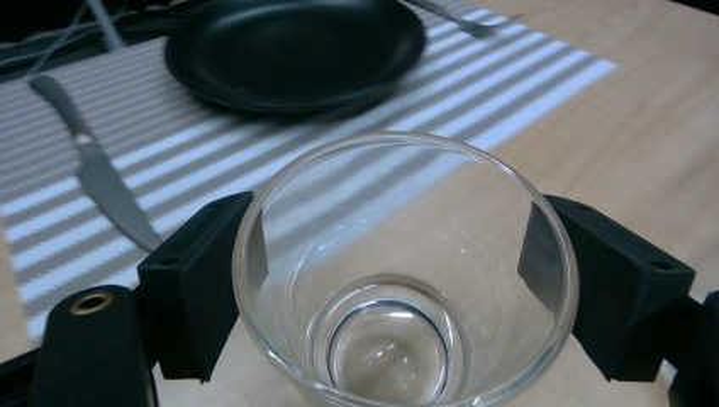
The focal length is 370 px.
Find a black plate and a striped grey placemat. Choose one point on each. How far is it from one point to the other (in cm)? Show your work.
Black plate: pixel (297, 46), depth: about 32.7 cm
Striped grey placemat: pixel (524, 77), depth: about 30.8 cm
Difference in the image plane: about 19.8 cm
Depth difference = 32.7 - 30.8 = 1.9 cm
Straight-line distance = sqrt(difference in the image plane^2 + depth difference^2) = sqrt(19.8^2 + 1.9^2) = 19.9 cm
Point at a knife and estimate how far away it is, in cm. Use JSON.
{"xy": [97, 173], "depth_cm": 23.2}
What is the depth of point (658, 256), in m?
0.07
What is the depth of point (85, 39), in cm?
139.5
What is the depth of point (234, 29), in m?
0.34
